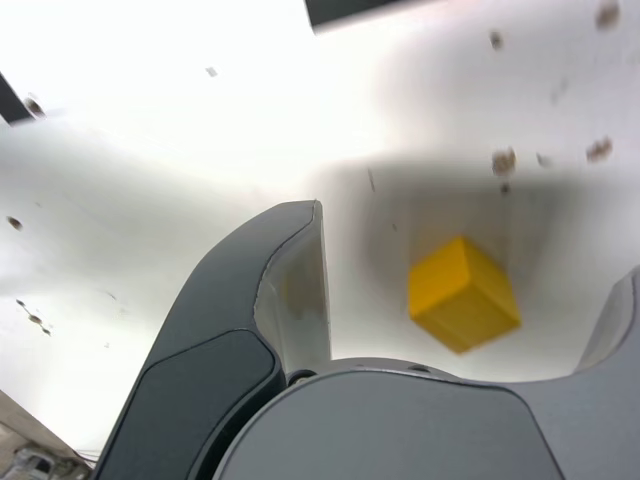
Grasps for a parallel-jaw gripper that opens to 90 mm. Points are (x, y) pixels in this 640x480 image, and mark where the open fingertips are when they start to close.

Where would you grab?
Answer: [[389, 259], [523, 308]]

